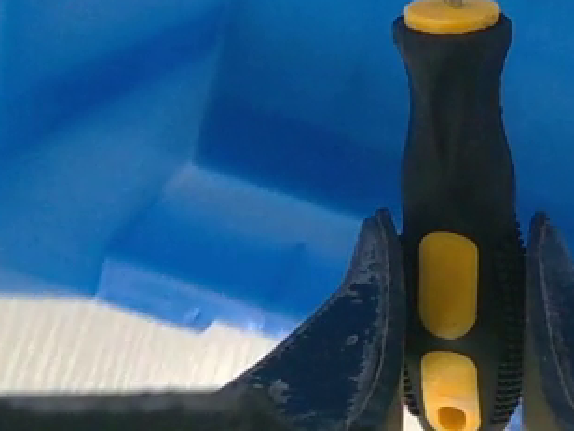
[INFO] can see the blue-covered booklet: no
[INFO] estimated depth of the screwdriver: 11cm
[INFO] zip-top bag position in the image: not in the image
